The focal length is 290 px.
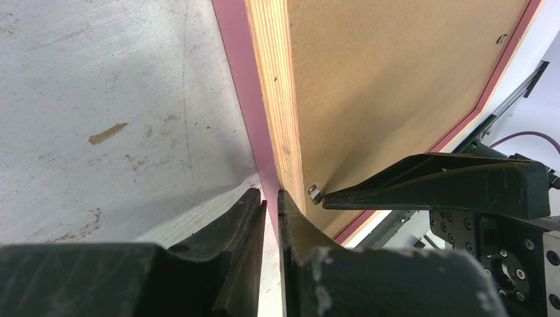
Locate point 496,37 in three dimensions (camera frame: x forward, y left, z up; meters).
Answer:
(0.287, -0.222, 0.127)

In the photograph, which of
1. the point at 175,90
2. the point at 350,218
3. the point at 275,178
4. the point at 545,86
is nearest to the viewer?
the point at 175,90

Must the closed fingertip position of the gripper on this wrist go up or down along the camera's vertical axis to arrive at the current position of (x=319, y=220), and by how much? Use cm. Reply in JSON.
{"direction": "down", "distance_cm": 3.0}

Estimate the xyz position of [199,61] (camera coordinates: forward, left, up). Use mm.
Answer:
(101, 28, 36)

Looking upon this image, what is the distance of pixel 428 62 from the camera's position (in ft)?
0.690

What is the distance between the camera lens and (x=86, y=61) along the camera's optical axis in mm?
79

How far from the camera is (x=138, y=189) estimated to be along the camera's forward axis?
0.373ft

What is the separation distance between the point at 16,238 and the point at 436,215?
22.5cm

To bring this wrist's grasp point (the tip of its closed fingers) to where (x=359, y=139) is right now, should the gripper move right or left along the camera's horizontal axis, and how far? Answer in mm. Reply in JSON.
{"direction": "right", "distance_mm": 62}

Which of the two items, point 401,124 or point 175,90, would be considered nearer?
point 175,90

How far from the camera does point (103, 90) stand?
0.282 ft

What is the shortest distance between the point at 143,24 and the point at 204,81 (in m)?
0.028

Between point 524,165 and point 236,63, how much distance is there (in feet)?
0.406

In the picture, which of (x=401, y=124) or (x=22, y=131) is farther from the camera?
(x=401, y=124)

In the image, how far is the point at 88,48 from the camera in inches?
3.05

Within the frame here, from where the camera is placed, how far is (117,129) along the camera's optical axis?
0.095 m

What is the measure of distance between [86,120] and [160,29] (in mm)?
36

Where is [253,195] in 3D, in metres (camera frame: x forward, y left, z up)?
(0.130, 0.011, -0.015)

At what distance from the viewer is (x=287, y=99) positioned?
11.7 centimetres

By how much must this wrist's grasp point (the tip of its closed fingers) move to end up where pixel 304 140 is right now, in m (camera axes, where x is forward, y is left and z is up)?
(0.006, -0.019, 0.028)

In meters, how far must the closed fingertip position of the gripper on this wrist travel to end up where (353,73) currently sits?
0.079

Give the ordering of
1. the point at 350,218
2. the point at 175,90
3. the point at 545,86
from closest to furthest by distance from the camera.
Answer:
the point at 175,90 → the point at 350,218 → the point at 545,86

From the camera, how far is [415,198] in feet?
0.520

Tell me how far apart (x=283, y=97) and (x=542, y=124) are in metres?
0.855

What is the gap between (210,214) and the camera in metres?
0.153

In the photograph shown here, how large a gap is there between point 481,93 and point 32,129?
44.5 centimetres

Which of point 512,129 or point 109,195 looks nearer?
point 109,195
